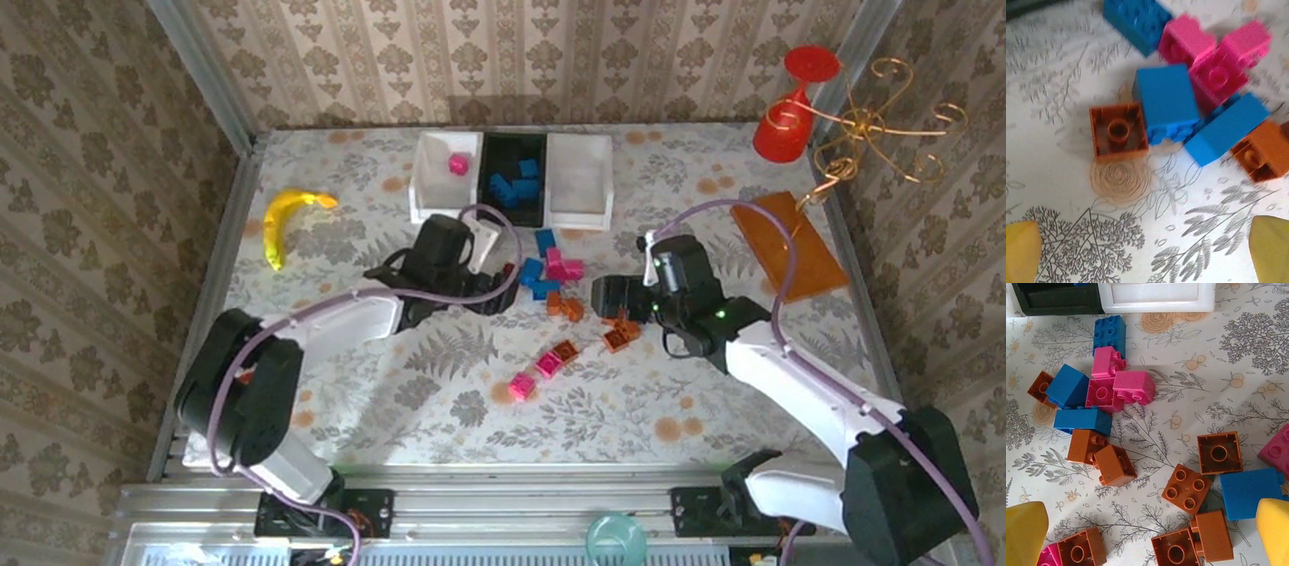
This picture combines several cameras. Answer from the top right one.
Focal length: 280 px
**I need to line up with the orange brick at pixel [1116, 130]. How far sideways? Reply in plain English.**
Something like 0.6 inches to the left.

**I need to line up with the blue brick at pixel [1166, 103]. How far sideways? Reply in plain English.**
Something like 0.5 inches to the right.

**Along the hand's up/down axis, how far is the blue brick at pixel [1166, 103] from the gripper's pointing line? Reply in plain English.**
You need 0.5 inches up.

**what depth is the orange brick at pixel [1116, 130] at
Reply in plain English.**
Approximately 6.9 inches.

